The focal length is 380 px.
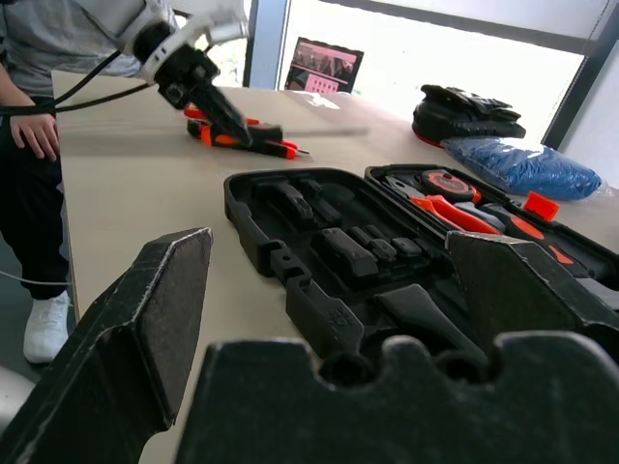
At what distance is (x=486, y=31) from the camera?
874mm

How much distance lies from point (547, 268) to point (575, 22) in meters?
0.920

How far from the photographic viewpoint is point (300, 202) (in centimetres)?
32.0

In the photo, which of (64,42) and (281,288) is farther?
(64,42)

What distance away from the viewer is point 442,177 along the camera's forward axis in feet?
1.381

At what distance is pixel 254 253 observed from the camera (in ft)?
0.867

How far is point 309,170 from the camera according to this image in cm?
36.8

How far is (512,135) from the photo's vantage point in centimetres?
67.9

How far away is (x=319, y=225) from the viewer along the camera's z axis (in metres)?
0.316

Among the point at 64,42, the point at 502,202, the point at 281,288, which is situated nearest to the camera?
the point at 281,288

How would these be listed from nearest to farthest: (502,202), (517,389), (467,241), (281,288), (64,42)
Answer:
(517,389)
(467,241)
(281,288)
(502,202)
(64,42)

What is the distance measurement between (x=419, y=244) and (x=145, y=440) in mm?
252

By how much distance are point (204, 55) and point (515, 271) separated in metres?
0.363

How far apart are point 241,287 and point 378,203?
0.502ft

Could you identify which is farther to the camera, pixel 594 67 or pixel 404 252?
pixel 594 67

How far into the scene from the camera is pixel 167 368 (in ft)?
0.219

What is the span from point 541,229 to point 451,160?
27.7 centimetres

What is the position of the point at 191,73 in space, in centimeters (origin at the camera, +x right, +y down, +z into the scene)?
(-10.7, -14.9, 36.3)

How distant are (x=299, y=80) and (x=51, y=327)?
1054 mm

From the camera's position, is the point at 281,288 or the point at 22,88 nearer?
the point at 281,288

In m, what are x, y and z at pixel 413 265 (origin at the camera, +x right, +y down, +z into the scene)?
(0.078, 0.025, 0.273)

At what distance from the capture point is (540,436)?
0.041m

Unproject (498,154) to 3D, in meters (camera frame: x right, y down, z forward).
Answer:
(0.270, -0.105, 0.528)
